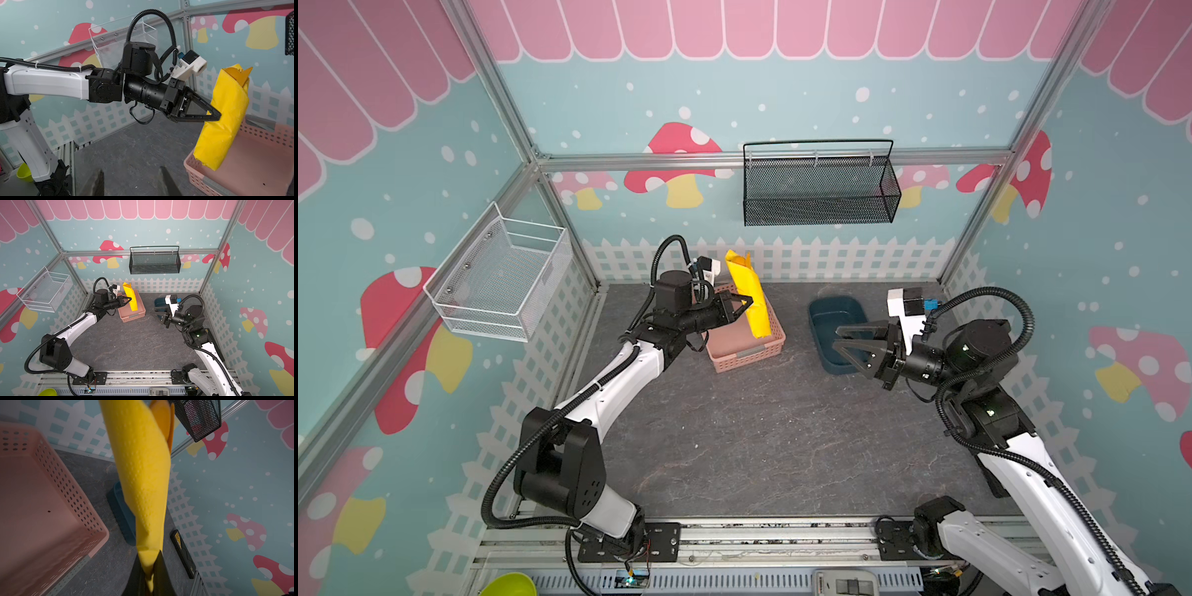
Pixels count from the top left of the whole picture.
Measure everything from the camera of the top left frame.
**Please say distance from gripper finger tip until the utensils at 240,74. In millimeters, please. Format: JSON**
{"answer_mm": 324}

